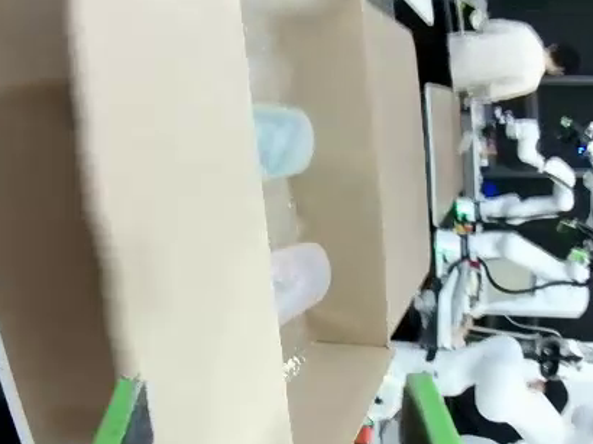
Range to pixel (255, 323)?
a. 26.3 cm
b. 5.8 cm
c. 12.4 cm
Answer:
a
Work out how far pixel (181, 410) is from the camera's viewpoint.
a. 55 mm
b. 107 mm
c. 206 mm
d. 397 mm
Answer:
c
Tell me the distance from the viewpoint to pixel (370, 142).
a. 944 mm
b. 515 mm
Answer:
b
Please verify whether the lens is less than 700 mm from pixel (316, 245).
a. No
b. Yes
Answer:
b
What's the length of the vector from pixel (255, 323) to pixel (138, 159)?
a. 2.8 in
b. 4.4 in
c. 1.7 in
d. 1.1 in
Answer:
b
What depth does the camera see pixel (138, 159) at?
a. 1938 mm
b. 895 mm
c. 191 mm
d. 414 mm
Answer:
c
